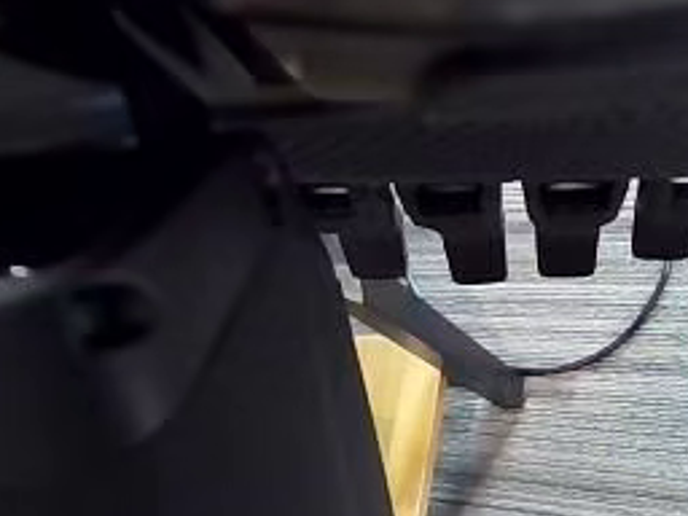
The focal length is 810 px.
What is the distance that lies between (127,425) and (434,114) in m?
0.030

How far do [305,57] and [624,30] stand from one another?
0.066 ft

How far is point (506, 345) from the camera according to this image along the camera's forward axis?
2.069 ft

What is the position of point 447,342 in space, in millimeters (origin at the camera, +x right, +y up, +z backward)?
(64, -53, -504)

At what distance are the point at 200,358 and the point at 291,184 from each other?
0.021m

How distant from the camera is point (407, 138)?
6.5 centimetres

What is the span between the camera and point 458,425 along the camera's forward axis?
2.053 feet

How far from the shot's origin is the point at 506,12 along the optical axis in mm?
49

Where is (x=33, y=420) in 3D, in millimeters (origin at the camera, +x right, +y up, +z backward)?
(-17, -9, -49)

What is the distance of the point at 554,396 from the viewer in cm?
59.4

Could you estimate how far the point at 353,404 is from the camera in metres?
0.069

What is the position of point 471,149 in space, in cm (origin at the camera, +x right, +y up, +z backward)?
(1.0, 0.9, -6.5)

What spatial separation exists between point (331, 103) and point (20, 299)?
25mm

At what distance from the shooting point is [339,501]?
0.199ft

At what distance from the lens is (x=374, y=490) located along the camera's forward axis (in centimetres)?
6.8

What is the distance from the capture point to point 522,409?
0.604m

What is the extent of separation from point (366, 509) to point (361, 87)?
33mm

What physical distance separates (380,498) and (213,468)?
2.1 cm
